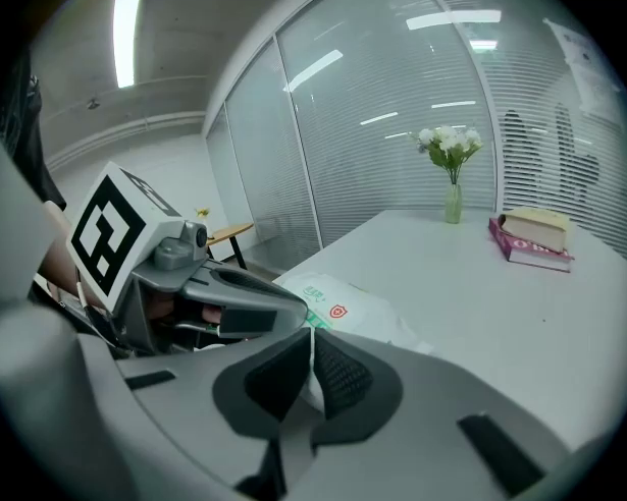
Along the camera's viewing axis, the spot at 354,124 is 712 mm out.
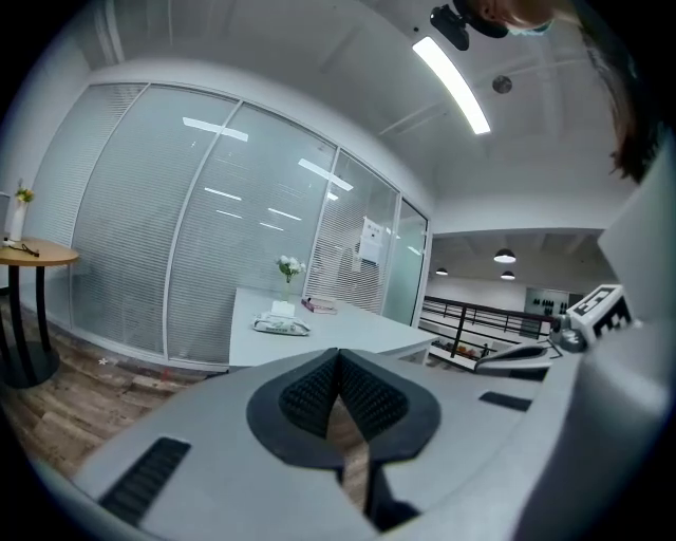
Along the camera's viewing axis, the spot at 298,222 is 1381 mm out.
